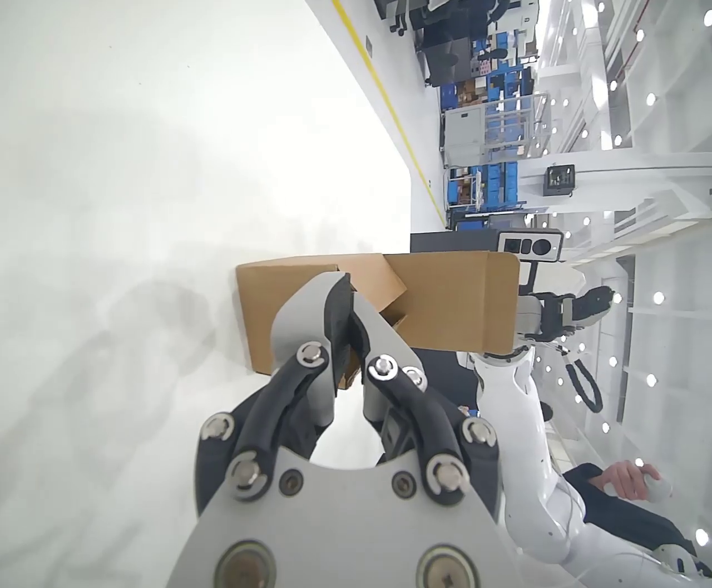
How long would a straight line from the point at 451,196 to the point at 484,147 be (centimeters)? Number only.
147.4
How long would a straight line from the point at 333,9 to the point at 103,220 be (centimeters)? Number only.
223.5
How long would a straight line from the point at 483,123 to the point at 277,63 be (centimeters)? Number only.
668.0
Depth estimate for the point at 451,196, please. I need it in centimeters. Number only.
683.7
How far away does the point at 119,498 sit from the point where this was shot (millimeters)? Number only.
118
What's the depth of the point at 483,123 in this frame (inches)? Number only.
206.6
